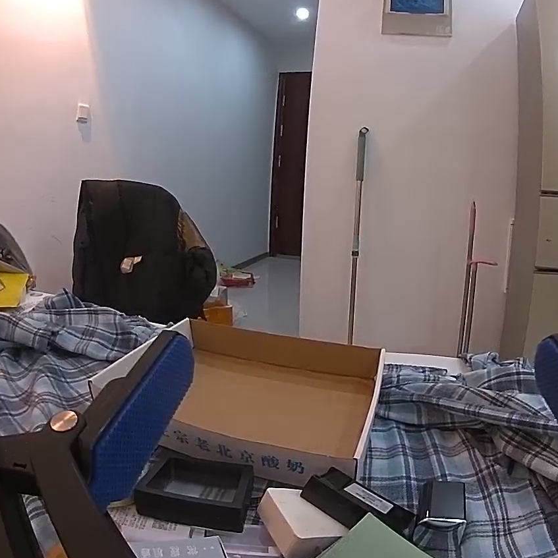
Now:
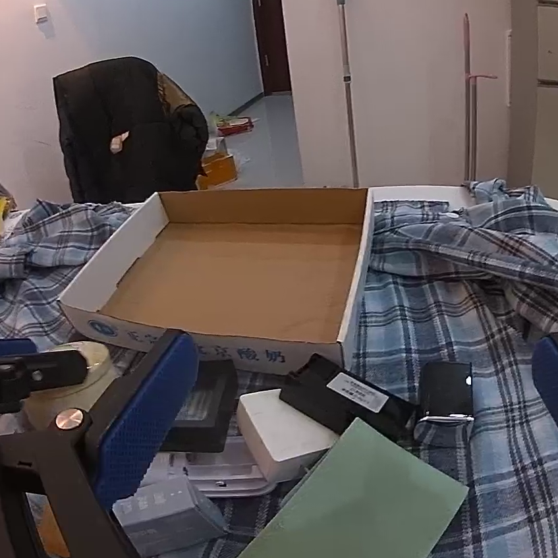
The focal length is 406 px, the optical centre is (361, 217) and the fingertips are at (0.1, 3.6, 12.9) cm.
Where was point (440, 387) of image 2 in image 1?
[439, 498]
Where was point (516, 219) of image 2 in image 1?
[506, 383]
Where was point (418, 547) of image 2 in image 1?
out of view
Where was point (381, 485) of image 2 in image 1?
out of view
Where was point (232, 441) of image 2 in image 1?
[250, 527]
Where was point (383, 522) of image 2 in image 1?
out of view
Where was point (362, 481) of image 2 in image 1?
out of view
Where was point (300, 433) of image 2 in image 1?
[317, 521]
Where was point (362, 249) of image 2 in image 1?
[375, 393]
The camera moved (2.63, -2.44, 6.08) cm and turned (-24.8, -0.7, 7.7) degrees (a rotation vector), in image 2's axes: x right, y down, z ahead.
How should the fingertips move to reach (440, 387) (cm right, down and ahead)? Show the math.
Match in image 1: (439, 498)
Lens distortion: too large to triangulate
Depth by eye: about 20.3 cm
Right of the camera: about 4.3 cm
Down from the camera: about 9.2 cm
From the fingertips = (right, down, depth) - fingertips = (4.3, 9.2, 20.3) - (0.1, 3.6, 12.9) = (4.2, 5.6, 7.4) cm
Would closing now pinch that exact spot? no
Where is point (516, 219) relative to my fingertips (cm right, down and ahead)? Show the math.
Match in image 1: (506, 383)
Lens distortion: too large to triangulate
Depth by eye: about 34.2 cm
Right of the camera: about 13.8 cm
Down from the camera: about 0.2 cm
From the fingertips = (right, down, depth) - fingertips = (13.8, 0.2, 34.2) - (0.1, 3.6, 12.9) = (13.7, -3.4, 21.3) cm
Would closing now pinch that exact spot? no
